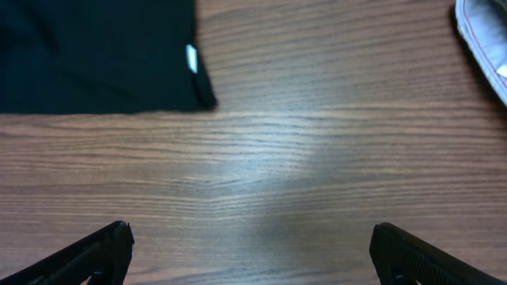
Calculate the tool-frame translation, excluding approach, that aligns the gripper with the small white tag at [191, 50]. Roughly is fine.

left: 7 cm / up: 4 cm

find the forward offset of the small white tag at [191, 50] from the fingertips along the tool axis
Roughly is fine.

23 cm

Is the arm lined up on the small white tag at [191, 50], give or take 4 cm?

no

